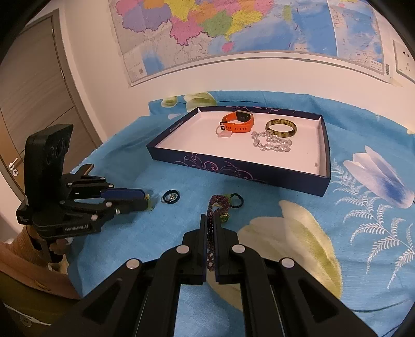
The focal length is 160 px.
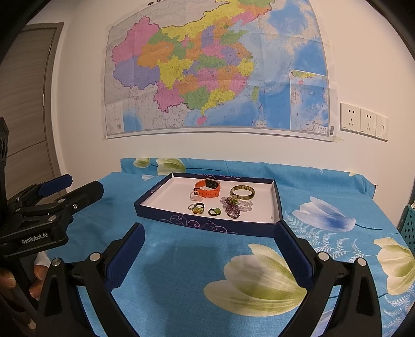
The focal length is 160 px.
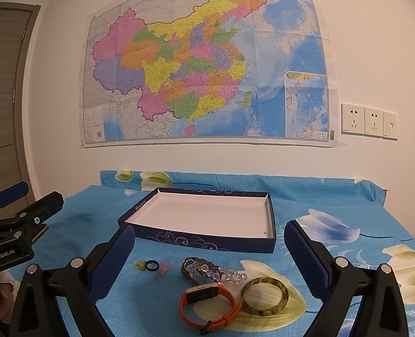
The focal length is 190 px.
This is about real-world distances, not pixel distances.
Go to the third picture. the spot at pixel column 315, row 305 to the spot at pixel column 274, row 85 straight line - 50.0 centimetres.
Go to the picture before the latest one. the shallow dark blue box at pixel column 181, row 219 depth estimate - 28.5 centimetres.
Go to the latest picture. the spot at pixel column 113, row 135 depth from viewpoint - 62.1 centimetres.
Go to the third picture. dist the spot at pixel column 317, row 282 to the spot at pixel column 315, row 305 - 17.0 centimetres.
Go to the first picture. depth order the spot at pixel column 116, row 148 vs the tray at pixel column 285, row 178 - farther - The spot at pixel column 116, row 148.
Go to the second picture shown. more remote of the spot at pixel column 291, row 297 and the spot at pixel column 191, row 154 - The spot at pixel column 191, row 154.
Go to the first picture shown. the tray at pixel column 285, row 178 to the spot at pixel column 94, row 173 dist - 41.8 centimetres.
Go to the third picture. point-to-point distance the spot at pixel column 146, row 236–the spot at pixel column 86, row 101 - 65.3 centimetres.
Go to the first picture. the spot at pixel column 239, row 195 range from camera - 19.1 centimetres.
